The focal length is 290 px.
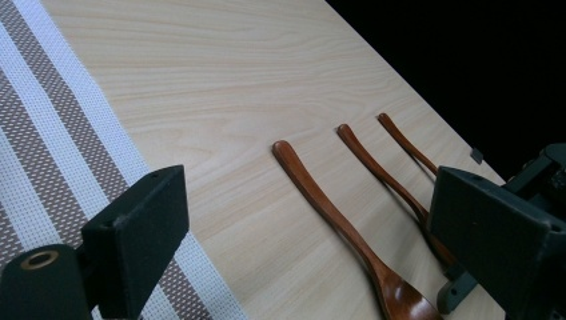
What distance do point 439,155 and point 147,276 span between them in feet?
1.321

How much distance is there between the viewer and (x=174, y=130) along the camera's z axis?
0.602ft

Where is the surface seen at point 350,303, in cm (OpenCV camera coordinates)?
(4.0, 8.5, 17.2)

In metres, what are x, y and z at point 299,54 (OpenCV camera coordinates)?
(0.020, -0.130, 0.354)

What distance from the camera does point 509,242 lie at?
6.7 cm

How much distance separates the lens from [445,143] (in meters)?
0.427

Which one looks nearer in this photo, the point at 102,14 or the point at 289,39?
the point at 102,14

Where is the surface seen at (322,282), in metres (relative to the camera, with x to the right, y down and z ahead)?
(0.023, 0.072, 0.171)

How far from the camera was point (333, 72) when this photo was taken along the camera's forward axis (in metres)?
0.373

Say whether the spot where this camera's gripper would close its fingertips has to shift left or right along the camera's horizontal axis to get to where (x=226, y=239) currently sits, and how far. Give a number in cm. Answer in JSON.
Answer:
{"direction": "left", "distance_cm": 4.0}

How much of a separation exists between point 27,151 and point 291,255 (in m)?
0.142

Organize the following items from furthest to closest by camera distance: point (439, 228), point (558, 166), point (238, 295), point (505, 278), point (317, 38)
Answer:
point (317, 38) > point (558, 166) > point (238, 295) > point (439, 228) > point (505, 278)

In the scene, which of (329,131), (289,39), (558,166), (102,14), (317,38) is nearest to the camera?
(558,166)

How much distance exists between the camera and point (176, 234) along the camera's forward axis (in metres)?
0.088

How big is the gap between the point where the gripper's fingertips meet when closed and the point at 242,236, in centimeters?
6.8

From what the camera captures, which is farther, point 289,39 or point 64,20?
point 289,39

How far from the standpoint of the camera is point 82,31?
0.637ft

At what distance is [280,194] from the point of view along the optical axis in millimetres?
197

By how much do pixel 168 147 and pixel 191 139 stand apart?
0.055 feet

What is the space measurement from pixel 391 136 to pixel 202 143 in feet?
0.793

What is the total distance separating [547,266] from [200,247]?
0.132 m

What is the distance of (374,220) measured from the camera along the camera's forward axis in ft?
0.761

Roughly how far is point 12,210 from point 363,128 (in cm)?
29.1

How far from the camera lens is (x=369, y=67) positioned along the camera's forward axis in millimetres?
459

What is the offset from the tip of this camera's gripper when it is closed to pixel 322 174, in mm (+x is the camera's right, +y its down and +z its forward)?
(22, 4, 120)

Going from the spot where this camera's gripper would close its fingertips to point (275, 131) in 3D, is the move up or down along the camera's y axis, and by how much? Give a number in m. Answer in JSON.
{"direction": "up", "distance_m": 0.031}

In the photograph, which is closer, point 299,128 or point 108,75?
point 108,75
